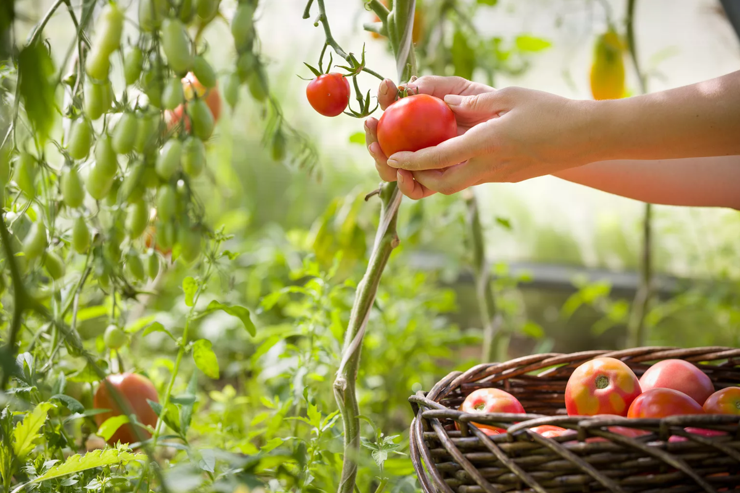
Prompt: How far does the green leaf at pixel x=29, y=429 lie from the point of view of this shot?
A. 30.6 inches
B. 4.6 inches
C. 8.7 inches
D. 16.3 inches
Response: A

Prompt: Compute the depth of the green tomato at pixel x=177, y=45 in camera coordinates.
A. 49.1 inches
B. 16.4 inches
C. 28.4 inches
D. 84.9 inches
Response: C

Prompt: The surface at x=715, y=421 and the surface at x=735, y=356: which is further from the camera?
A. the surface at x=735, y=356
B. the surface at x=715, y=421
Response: A

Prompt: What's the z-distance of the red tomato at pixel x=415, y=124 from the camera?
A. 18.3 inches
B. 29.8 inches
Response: B

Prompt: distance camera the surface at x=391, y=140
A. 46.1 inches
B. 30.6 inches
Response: B

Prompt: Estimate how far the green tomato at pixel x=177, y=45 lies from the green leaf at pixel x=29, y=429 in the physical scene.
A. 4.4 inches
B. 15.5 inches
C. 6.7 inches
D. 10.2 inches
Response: B

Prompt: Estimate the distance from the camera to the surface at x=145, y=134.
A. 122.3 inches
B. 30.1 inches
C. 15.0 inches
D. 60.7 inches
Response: B

